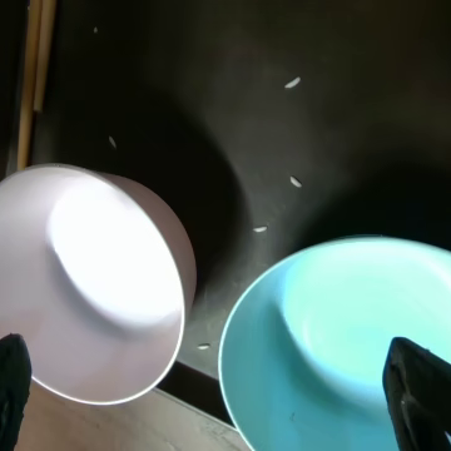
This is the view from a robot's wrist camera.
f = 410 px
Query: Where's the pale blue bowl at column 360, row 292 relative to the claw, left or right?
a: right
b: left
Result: a
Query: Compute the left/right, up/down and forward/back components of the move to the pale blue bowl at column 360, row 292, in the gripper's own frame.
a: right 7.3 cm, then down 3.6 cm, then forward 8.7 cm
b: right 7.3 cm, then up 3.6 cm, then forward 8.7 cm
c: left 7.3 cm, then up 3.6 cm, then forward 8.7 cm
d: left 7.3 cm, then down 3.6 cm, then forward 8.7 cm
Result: a
